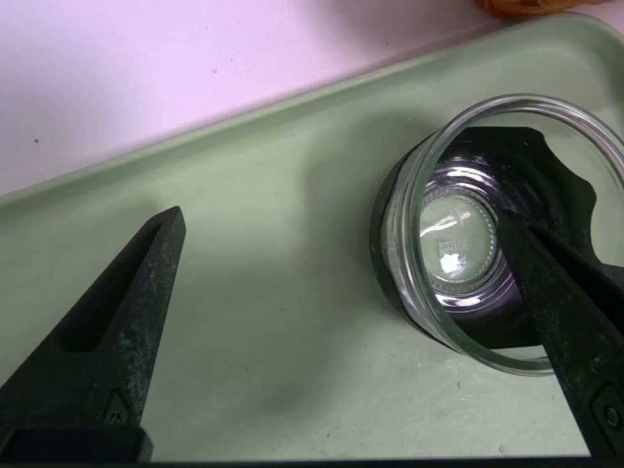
estimated 3D distance, the spot at 375,218 to the spot at 55,368 (inches) = 4
farther item, the spot at 55,368 vs the spot at 561,400 = spot at 561,400
sensor-to-spot at 45,140 distance (inches) = 6
range to the spot at 375,218 (inches) = 6
